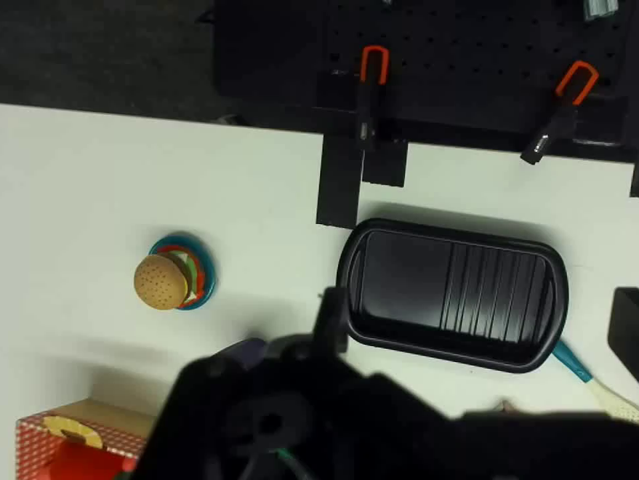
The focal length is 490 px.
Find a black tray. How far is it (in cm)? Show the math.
Pixel: (458, 292)
Endpoints: (337, 277), (566, 314)
Size in pixels = √((566 - 337)² + (314 - 277)²) = 232 px
Real size ≈ 26.0 cm
Depth = focal length × real size / size in pixels = 490 × 26.0 / 232 = 54.9 cm
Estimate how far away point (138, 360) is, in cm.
69.7
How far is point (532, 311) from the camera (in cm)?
56.2
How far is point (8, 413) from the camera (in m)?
0.768
